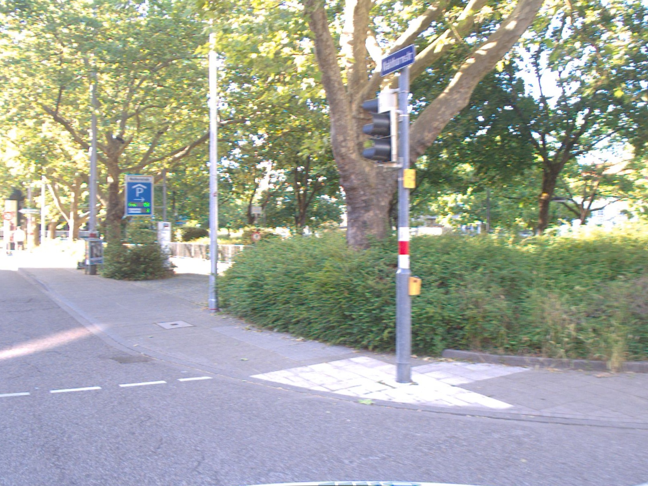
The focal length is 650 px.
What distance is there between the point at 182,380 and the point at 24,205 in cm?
5386

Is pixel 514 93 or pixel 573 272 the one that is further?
pixel 514 93

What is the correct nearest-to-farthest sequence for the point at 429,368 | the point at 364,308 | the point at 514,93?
the point at 429,368, the point at 364,308, the point at 514,93

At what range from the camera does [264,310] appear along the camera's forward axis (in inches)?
444

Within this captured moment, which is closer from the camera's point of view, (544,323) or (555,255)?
(544,323)

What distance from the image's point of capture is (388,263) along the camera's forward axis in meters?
9.64

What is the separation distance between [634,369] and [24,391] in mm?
6787

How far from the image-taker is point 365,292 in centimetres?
896

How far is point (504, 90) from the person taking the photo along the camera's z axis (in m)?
20.5

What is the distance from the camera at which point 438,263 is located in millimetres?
9436

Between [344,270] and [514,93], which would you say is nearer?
[344,270]

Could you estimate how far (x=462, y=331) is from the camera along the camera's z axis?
8458 millimetres

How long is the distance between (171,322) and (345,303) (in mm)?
4497

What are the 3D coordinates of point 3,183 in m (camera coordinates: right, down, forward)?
(-23.80, -4.23, 48.97)

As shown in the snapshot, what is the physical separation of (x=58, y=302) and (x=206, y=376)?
995 centimetres

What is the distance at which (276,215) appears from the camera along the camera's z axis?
205ft

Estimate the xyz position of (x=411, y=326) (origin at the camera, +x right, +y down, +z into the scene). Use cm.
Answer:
(116, 106, 868)

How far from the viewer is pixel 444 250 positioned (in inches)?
396

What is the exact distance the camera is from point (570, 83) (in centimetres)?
1665

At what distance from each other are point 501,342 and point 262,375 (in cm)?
302

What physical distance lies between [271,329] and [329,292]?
1.99 meters

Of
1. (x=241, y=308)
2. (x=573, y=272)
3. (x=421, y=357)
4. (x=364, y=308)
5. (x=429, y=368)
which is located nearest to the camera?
(x=429, y=368)

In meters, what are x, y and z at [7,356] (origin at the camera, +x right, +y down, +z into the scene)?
(-4.33, 1.48, 9.03)
